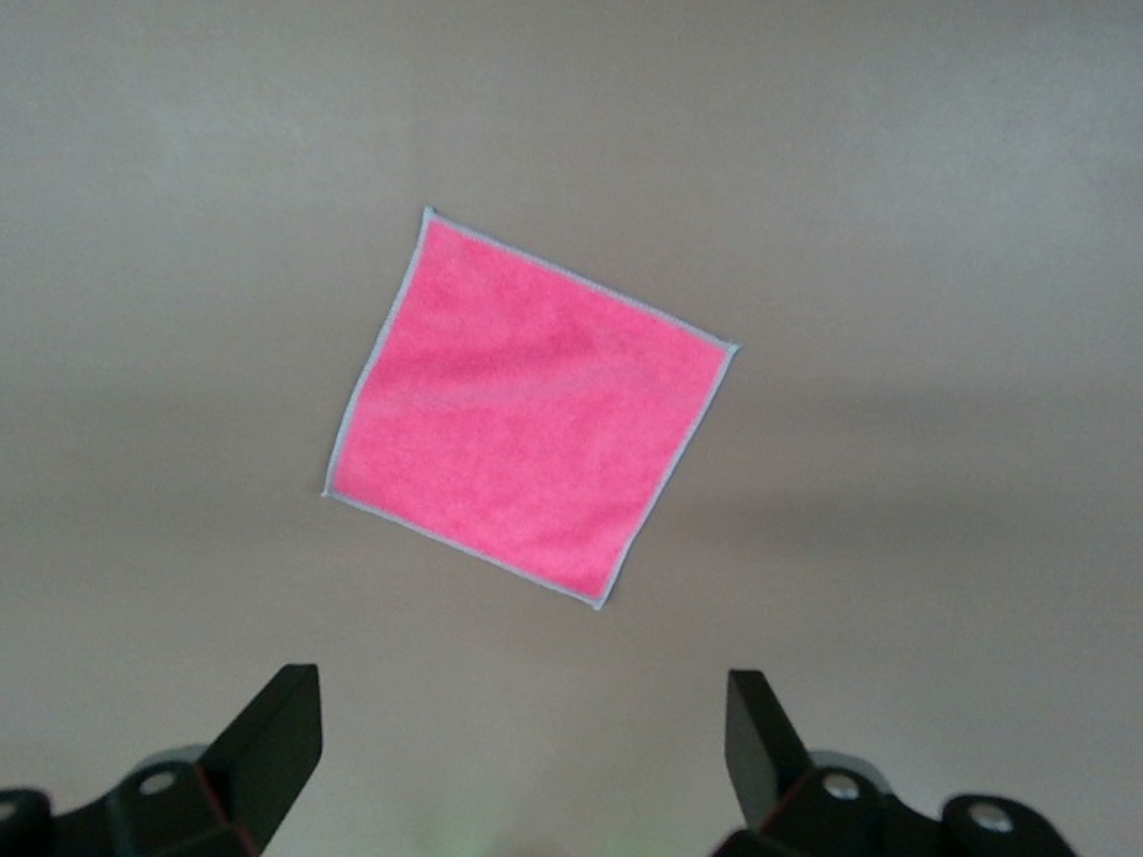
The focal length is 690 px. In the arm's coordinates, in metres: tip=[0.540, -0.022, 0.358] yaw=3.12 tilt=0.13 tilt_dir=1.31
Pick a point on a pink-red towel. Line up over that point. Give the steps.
Pink-red towel: at (529, 402)
Where the gripper would land: (571, 394)
Error right in the picture ≈ -0.032 m
Error up in the picture ≈ -0.006 m
Picture right, in the arm's axes = (cos(yaw), sin(yaw)) = (cos(3.12), sin(3.12)) = (-1.000, 0.022)
Picture up, in the arm's axes = (-sin(yaw), cos(yaw)) = (-0.022, -1.000)
Move = error right × picture right + error up × picture up = -0.032 × (-1.000, 0.022) + (-0.006) × (-0.022, -1.000) = (0.032, 0.005) m
Goal = tip + move = (0.540, -0.022) + (0.032, 0.005) = (0.572, -0.017) m
Distance to move = √(0.032² + 0.005²) = 0.032 m
Lined up already (within 0.02 m)? 0.032 ≥ 0.02, so no
